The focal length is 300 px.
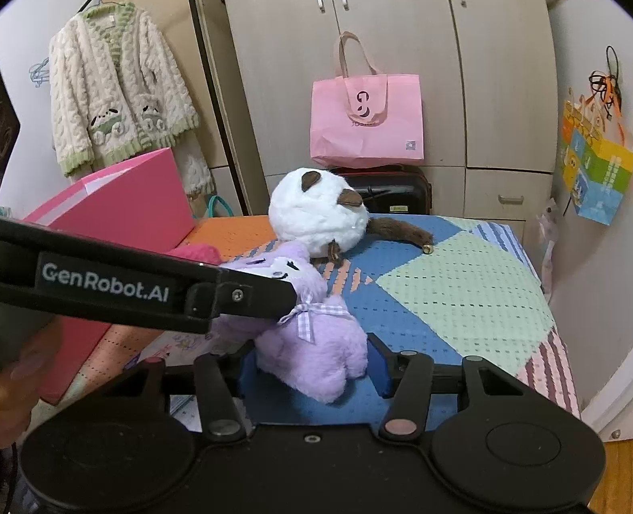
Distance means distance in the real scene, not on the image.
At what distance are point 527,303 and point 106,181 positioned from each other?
20.22 inches

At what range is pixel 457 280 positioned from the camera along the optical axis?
8.19 inches

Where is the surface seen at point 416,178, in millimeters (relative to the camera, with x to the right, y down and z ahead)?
(271, -215, 764)

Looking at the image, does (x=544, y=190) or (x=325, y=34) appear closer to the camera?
(x=325, y=34)

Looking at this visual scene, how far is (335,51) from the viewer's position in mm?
752

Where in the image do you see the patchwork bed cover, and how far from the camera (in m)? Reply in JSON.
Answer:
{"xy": [457, 284], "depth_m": 0.205}

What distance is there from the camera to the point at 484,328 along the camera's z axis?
165mm

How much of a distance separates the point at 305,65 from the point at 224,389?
0.970 m

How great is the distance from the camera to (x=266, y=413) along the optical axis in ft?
0.463

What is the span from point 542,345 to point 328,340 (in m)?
0.139

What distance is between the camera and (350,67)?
77.4 cm

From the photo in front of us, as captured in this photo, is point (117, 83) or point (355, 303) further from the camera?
point (117, 83)

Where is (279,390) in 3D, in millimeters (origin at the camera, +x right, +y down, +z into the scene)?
(-20, 74, 153)

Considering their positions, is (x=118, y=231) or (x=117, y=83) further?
(x=117, y=83)

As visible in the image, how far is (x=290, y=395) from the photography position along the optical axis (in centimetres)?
14.9

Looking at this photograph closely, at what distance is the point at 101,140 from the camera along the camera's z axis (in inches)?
28.91

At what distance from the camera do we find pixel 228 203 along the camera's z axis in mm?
1299

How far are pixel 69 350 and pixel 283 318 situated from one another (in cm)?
19.3
